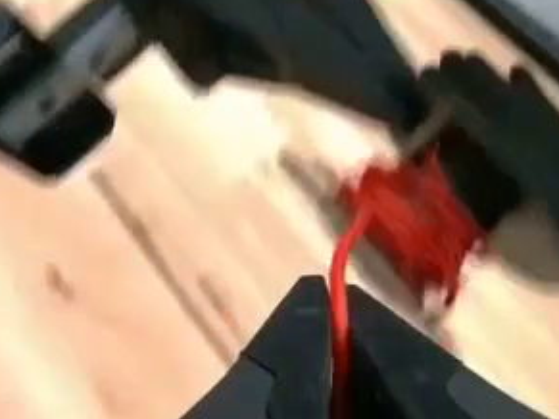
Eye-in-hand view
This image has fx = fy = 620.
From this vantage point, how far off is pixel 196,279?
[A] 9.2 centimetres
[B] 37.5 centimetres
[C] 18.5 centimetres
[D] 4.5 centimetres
B
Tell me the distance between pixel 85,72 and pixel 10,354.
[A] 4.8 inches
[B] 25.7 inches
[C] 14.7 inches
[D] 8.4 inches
D
